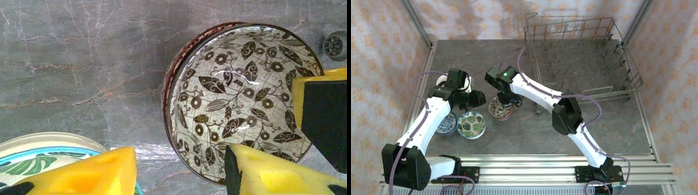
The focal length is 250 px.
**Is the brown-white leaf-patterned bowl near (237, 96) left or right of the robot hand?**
Right.

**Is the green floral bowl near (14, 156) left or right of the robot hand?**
Left.

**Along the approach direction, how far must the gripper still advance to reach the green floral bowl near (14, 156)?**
Roughly 1.5 centimeters ahead of the tips.

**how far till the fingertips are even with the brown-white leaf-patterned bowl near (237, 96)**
About 11.4 centimeters.

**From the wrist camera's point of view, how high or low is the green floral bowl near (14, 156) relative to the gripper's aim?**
It's 1.7 centimeters down.

